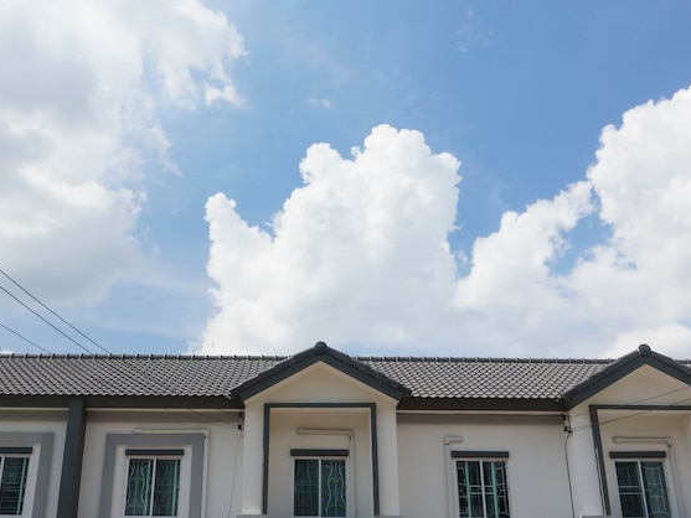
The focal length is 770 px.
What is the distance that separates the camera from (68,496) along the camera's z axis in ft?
43.8

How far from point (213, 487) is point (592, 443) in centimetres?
695

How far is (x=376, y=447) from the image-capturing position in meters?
13.6

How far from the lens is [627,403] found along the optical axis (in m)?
14.4

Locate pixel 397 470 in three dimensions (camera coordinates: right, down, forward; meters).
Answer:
(0.93, 3.78, 13.70)

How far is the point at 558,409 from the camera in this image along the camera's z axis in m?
14.5

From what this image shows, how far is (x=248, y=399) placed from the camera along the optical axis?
13.7 meters

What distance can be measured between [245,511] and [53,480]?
3.59 metres

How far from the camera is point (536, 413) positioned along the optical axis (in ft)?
47.7

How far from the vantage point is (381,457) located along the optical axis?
13.5 metres

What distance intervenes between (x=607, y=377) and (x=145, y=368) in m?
9.20

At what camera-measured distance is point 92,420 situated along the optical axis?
14.2 meters

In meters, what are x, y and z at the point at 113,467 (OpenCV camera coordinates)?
(-4.19, 3.78, 13.91)

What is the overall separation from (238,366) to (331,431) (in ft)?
10.3

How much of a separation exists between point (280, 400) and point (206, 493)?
2.12 m

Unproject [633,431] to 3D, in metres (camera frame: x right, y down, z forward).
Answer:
(5.53, 3.33, 14.71)

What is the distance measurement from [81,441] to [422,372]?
22.3ft

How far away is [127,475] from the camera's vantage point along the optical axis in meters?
14.0
